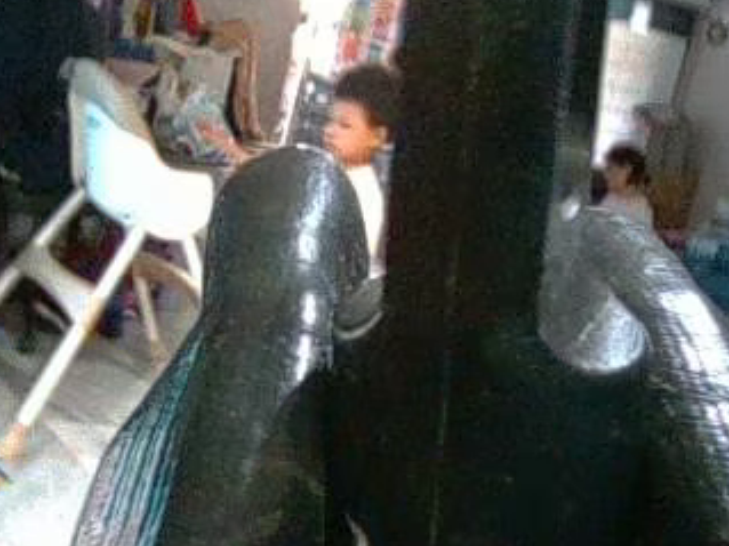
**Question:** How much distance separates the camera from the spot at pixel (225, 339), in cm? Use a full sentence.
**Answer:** The distance between the lens and the spot at pixel (225, 339) is 6.9 cm.

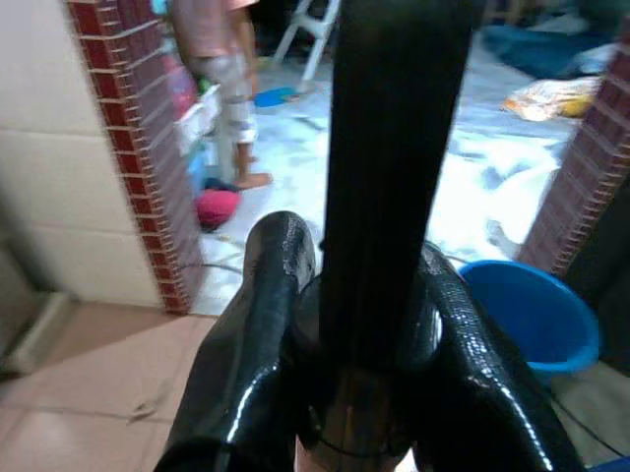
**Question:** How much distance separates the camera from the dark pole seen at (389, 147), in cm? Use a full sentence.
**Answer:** The distance between the lens and the dark pole seen at (389, 147) is 5.1 cm.

